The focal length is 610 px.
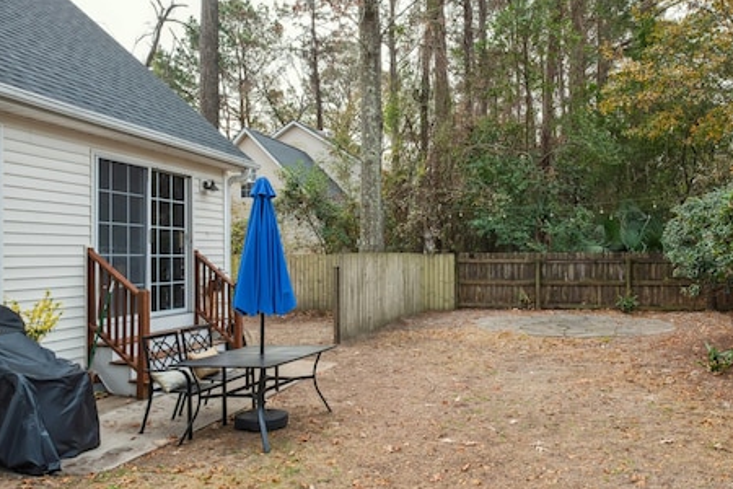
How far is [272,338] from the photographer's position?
10723 mm

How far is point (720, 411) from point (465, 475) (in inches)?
110

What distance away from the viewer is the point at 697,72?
13452 mm

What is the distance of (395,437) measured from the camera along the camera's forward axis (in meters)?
5.01

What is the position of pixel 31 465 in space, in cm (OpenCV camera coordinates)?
(-226, 150, 436)

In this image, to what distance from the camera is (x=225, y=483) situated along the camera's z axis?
412cm

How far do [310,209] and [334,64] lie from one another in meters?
13.3

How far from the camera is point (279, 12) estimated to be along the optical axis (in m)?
19.9

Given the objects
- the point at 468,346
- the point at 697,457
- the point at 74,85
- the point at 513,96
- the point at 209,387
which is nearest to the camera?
the point at 697,457

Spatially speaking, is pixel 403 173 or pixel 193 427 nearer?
pixel 193 427

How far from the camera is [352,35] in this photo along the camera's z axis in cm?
1507

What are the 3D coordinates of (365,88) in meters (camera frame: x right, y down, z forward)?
(0.01, -2.99, 11.79)

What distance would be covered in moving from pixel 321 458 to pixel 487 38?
13688 mm

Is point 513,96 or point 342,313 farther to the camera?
point 513,96

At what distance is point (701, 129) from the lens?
1395 cm

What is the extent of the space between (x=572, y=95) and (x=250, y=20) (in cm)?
1676

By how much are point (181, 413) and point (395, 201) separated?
31.7ft

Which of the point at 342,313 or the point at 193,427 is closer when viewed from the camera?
the point at 193,427

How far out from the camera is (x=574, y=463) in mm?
4156

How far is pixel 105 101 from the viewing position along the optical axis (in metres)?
7.33

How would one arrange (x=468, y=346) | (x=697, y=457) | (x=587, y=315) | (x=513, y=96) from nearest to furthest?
(x=697, y=457) < (x=468, y=346) < (x=587, y=315) < (x=513, y=96)

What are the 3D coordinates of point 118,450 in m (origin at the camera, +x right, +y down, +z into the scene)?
(-1.89, 1.58, 4.84)

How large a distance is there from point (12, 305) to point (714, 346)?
26.3 ft
